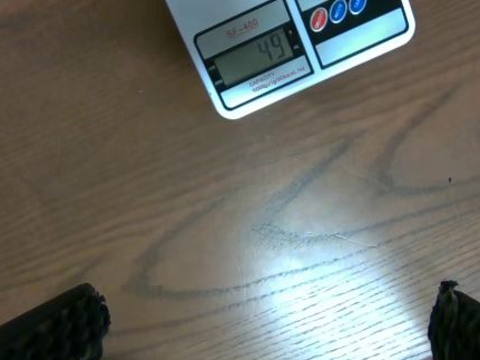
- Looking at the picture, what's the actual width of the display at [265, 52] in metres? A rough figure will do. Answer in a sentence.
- It's about 0.02m across.
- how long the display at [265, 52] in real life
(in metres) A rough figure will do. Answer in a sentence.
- I'd guess 0.05m.
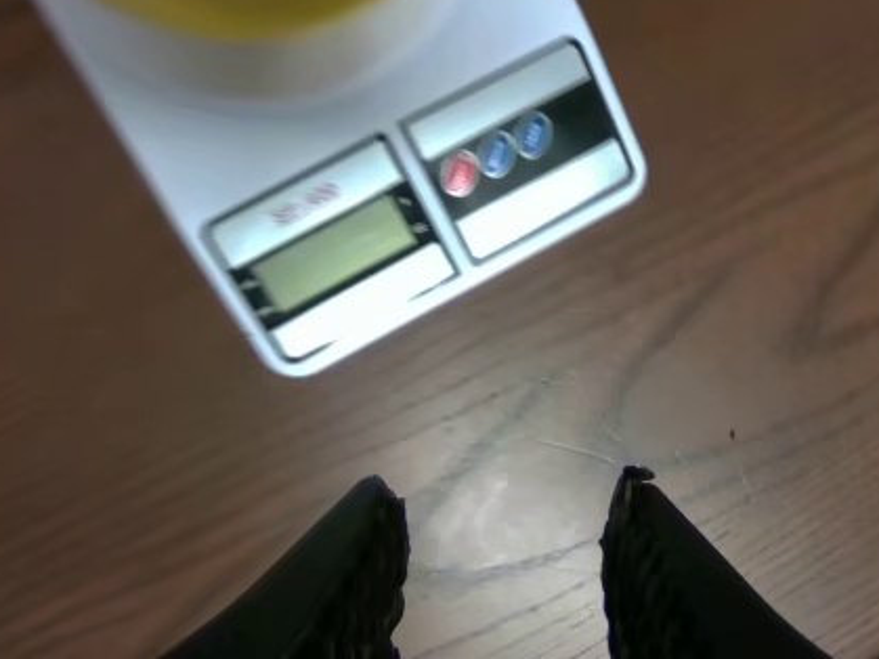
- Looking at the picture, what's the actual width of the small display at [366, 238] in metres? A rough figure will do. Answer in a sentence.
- It's about 0.02m across.
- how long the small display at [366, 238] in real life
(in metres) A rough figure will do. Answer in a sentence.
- I'd guess 0.05m.
